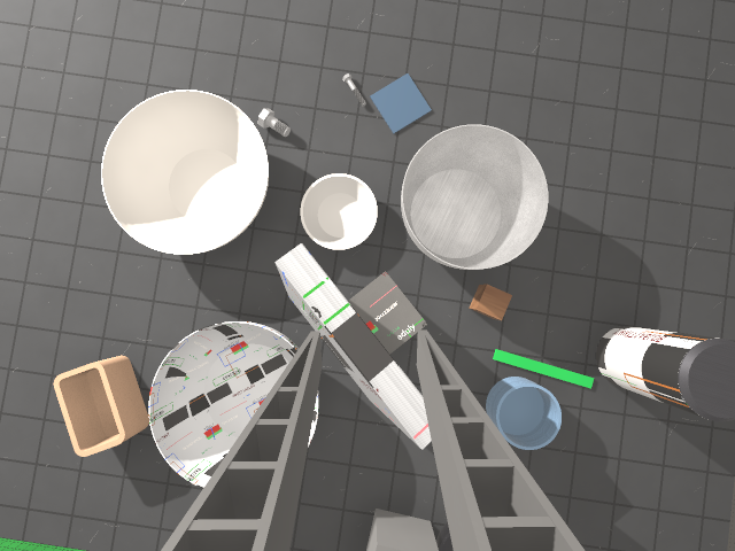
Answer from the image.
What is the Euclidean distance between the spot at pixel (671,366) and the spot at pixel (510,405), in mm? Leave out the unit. 155
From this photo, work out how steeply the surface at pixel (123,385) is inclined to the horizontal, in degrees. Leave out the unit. 90
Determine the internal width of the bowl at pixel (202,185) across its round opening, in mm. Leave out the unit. 162
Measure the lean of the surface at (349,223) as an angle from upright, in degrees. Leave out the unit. 90
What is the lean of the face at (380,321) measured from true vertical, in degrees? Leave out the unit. 90
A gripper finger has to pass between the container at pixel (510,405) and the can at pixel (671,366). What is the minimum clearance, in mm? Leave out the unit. 66
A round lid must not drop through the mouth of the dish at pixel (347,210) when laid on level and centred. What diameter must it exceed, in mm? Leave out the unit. 76
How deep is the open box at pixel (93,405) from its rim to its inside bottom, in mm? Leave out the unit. 38
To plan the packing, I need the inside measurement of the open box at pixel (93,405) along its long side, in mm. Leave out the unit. 74
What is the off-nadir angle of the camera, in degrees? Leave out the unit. 3
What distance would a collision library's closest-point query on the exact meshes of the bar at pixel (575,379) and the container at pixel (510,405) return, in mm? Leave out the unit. 10
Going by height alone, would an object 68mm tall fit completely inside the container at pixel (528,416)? No.
